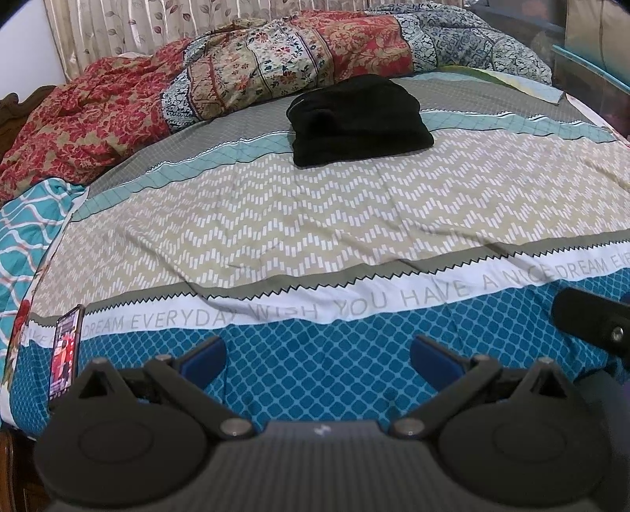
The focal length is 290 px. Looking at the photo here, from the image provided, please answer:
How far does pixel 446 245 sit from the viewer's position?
287 millimetres

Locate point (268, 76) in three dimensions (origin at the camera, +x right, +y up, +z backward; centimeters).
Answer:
(-12.5, 44.8, -55.7)

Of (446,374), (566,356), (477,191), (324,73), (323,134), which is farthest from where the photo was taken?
(324,73)

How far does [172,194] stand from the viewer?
43.6 cm

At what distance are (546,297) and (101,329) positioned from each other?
48.7 centimetres

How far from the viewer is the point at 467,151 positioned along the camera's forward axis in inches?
14.75

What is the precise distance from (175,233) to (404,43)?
2.268 ft

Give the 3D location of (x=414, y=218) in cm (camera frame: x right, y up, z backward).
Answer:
(10.2, 6.0, -31.8)

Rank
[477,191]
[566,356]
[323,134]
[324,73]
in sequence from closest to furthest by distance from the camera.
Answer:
1. [566,356]
2. [477,191]
3. [323,134]
4. [324,73]

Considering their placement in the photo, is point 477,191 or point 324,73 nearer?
point 477,191

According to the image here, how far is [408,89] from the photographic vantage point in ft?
1.809

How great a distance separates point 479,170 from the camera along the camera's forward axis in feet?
1.134

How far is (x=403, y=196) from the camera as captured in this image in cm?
34.6

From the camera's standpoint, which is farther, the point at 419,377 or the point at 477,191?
the point at 477,191

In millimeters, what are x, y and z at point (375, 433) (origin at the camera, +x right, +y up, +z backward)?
(12, -36, -57)

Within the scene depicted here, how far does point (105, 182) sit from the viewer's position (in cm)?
53.6

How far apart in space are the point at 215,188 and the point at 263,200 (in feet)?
0.329

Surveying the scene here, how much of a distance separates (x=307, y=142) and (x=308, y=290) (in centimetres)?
24.0

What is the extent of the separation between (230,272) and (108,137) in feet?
2.015

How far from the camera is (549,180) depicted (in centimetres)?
31.7

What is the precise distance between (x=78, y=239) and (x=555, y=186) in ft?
2.703

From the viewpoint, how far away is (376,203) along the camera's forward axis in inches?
13.55

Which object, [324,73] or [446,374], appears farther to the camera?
[324,73]
